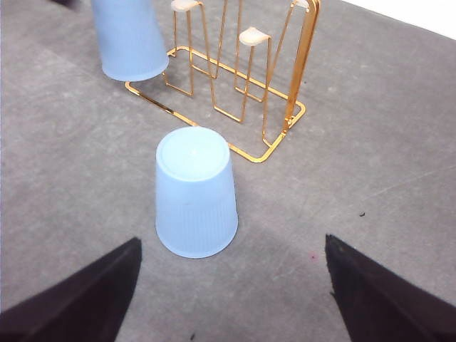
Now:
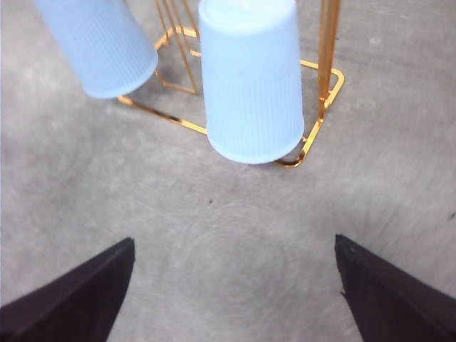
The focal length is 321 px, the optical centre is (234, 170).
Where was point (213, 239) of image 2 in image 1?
hidden
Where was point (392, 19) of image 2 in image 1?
[347, 78]
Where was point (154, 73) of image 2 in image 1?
[161, 74]
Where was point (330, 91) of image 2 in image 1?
[293, 116]
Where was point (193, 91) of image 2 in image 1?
[190, 94]
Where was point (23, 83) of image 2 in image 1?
[42, 56]
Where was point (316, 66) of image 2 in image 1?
[286, 97]
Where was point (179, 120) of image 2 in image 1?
[174, 112]
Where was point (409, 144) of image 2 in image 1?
[342, 163]
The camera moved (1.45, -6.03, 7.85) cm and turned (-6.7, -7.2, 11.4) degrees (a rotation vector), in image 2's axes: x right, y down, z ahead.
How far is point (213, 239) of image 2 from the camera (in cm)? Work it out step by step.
Match in image 1: hidden, so can't triangulate
Depth by eye ≈ 27.2 cm
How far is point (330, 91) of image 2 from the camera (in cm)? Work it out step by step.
Match in image 1: (293, 116)
Lens distortion: small
Without the rotation = (293, 116) rotated by (6.7, 7.2, -11.4) degrees = (322, 59)
Shift in y = 59 − 91 = -32 px
Pixels from centre = 59 − 170 = -111 px
Depth = (focal length × move down − pixels from centre × move ahead) / shift = (321 × (-6.03) − (-111) × 7.85) / (-32) = (-1935.63 − (-871.35)) / (-32) = -1064.28 / (-32) = 33.3 cm
